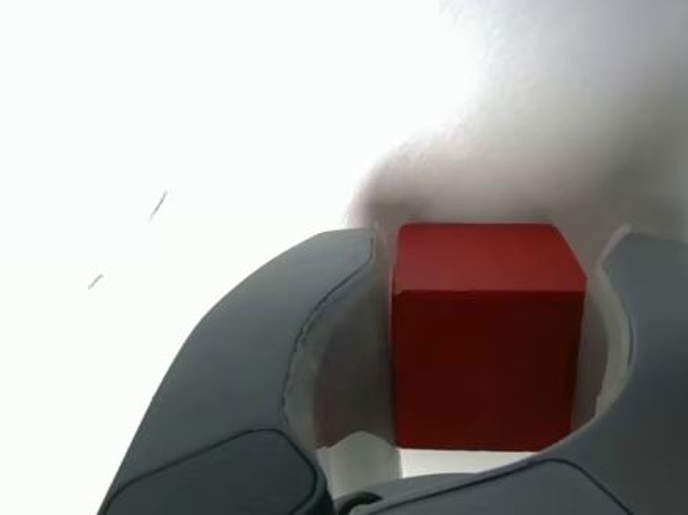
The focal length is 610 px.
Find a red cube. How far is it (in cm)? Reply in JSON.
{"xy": [486, 327], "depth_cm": 11.6}
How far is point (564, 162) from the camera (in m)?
0.144
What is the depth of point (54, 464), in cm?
19.9
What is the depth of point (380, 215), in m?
0.153
